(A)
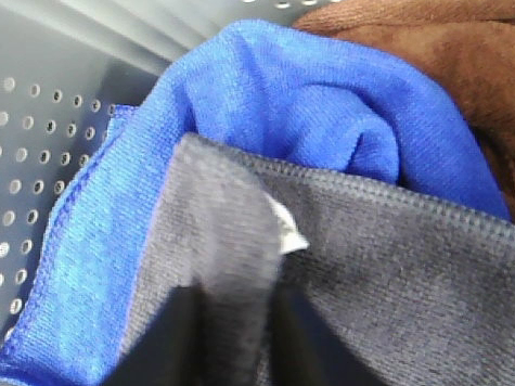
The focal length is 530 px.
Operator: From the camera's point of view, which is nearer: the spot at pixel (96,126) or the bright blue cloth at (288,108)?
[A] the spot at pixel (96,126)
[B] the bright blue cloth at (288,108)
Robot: B
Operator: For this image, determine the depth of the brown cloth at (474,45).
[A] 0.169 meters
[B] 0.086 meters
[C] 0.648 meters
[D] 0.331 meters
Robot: A
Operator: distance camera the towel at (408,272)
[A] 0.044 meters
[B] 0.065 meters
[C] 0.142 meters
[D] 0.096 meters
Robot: C
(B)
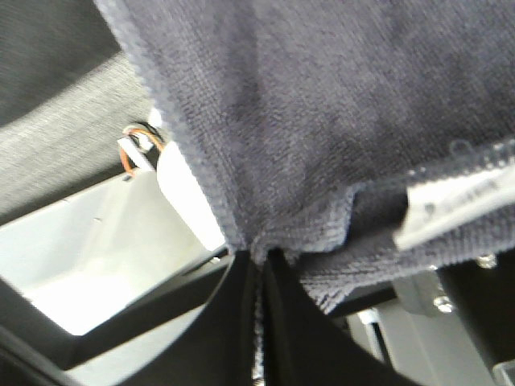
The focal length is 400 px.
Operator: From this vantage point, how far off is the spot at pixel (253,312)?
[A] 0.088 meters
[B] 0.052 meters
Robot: A
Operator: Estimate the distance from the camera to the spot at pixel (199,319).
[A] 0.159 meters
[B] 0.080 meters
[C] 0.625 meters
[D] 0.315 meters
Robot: B
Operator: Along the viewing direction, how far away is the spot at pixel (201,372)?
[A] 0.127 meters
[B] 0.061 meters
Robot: B
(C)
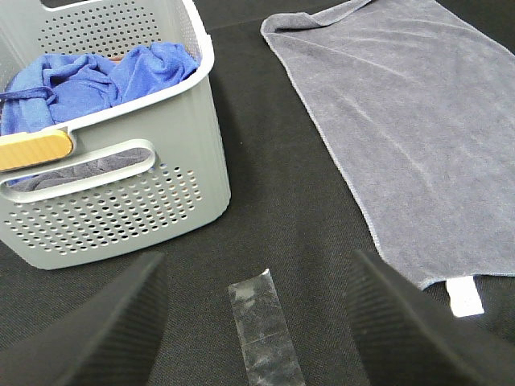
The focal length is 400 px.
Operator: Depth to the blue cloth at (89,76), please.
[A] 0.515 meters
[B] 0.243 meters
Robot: A
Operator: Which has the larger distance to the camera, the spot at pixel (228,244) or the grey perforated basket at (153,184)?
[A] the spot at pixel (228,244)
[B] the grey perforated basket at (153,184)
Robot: A
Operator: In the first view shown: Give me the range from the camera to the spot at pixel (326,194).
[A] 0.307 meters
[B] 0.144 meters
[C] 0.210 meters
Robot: B
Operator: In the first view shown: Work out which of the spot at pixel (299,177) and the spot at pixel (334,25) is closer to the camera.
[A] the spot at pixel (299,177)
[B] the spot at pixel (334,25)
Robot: A
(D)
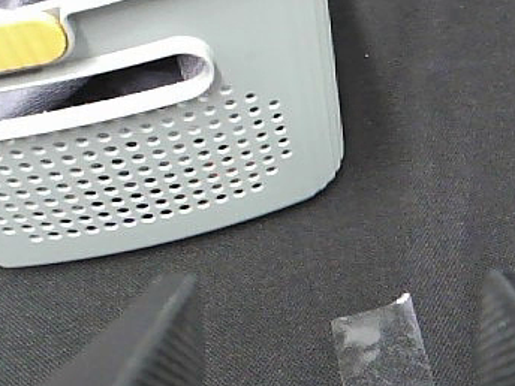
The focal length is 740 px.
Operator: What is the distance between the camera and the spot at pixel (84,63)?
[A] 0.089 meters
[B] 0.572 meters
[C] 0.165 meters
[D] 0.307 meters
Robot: D
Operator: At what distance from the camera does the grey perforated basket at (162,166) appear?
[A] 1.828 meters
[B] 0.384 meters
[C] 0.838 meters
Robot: B
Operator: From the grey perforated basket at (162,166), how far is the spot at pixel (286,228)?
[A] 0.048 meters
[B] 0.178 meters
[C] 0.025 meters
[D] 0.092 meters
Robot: D
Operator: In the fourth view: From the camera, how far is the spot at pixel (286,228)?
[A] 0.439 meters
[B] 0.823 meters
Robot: A
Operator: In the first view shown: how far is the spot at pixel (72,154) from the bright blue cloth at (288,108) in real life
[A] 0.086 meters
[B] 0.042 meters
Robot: A
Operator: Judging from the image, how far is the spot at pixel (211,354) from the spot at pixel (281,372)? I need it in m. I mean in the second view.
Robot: 0.012 meters
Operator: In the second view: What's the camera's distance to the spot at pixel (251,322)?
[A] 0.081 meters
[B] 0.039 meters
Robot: A
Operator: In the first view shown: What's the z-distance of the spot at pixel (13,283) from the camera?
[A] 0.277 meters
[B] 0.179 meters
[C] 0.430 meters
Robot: B
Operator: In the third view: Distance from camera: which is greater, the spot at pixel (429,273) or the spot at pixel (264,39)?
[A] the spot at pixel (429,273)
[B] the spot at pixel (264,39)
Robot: B
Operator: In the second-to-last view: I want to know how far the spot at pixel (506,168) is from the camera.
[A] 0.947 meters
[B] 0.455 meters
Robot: B
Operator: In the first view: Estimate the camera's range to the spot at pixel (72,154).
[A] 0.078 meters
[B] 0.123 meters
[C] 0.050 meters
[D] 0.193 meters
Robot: D
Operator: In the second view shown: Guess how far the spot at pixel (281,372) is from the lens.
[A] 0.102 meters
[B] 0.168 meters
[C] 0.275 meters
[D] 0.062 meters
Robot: D
